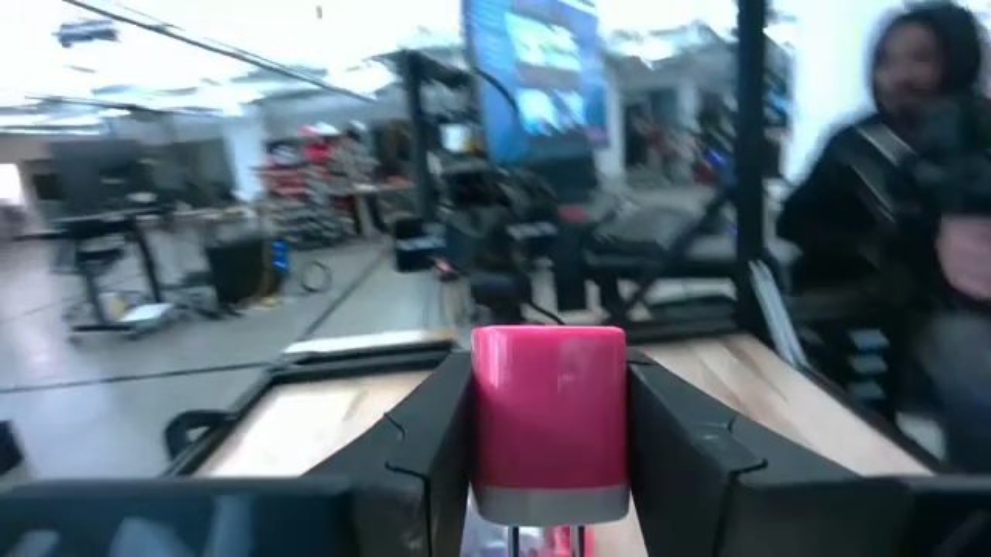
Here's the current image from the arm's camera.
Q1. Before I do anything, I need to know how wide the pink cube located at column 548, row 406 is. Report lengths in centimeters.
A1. 2.7

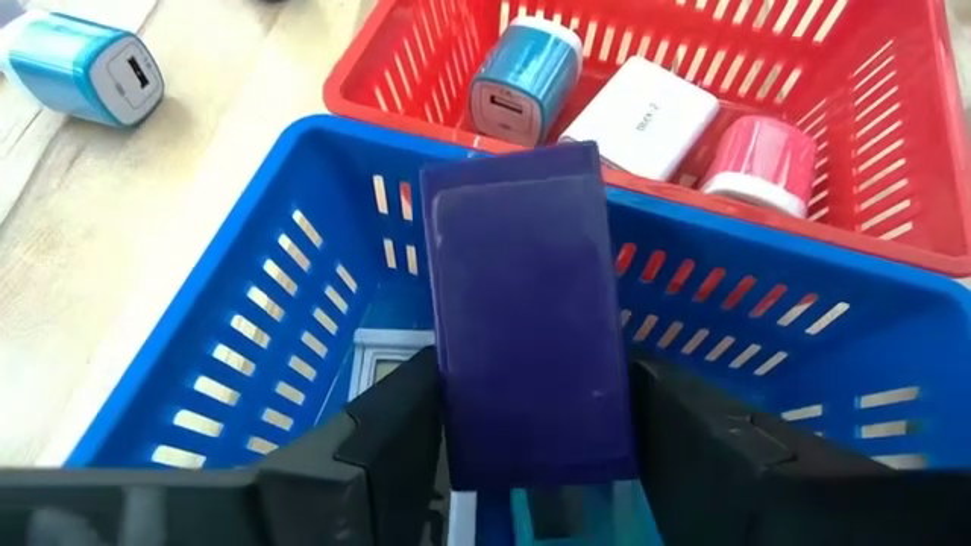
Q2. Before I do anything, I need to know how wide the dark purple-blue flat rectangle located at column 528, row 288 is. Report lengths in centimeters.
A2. 3.3

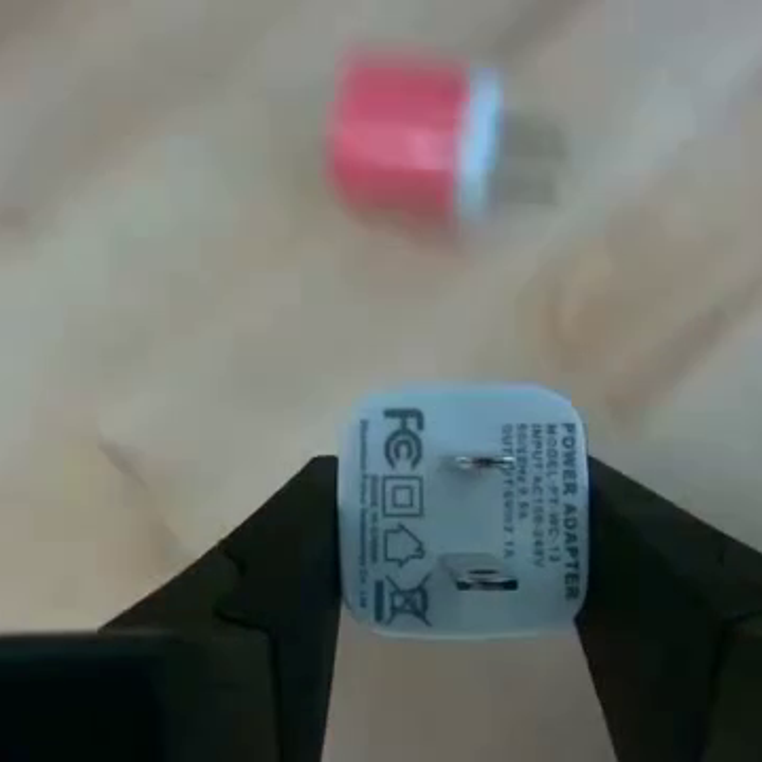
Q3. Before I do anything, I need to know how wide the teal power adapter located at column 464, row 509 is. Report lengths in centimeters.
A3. 3.2

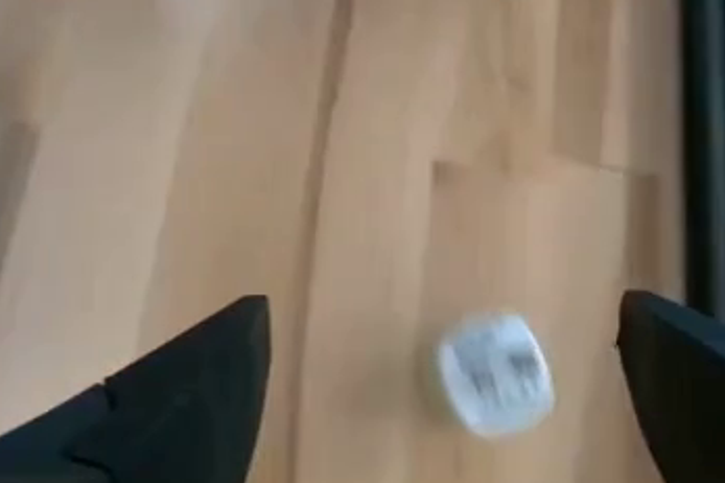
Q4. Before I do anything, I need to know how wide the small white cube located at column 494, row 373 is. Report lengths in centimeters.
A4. 3.2

